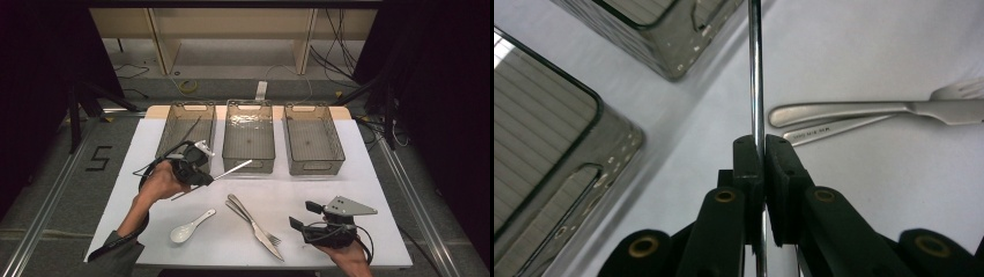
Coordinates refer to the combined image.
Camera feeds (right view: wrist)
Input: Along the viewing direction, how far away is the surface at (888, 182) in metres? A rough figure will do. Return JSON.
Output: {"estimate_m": 0.20}
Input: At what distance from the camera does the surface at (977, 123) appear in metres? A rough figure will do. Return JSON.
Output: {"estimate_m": 0.20}
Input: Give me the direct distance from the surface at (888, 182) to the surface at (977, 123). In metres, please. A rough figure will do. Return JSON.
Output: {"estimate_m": 0.08}
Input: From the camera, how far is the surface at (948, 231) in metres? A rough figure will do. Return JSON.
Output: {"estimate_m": 0.19}
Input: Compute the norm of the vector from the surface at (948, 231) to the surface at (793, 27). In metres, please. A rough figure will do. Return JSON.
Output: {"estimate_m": 0.21}
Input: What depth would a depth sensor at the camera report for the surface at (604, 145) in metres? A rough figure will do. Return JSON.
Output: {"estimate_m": 0.15}
